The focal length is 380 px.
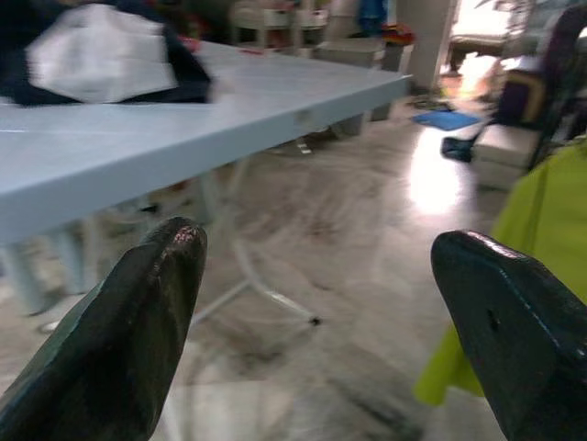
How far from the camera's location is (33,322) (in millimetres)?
1094

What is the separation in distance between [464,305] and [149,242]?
0.236 ft

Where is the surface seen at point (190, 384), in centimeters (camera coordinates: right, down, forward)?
(-27.4, 41.5, 94.5)

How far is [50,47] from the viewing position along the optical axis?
18.42 inches

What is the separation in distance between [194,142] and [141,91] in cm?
15.4

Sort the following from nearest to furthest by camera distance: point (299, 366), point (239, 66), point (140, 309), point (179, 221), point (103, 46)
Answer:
1. point (140, 309)
2. point (179, 221)
3. point (103, 46)
4. point (239, 66)
5. point (299, 366)

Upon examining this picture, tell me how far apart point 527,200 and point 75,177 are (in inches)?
21.55

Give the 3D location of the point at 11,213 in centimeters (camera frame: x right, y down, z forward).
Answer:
(-22.3, -0.6, 28.8)

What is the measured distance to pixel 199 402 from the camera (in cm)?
90.9

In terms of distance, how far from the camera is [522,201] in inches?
20.65

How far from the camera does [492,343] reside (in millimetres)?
75

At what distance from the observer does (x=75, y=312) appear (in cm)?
6.1

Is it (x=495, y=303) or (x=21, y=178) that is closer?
(x=495, y=303)

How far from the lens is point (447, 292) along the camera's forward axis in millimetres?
96

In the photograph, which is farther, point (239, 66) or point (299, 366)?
point (299, 366)

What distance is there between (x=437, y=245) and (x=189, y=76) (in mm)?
507

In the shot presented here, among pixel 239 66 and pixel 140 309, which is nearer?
pixel 140 309

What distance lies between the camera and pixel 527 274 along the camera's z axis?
69mm

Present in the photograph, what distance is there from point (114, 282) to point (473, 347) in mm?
76

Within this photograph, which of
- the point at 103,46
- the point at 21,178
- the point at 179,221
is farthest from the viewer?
the point at 103,46

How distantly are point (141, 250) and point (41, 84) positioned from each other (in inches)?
20.26

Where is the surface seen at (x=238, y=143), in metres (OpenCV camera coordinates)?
(-0.070, -0.091, 0.443)

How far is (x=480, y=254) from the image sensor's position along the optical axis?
8.0 cm
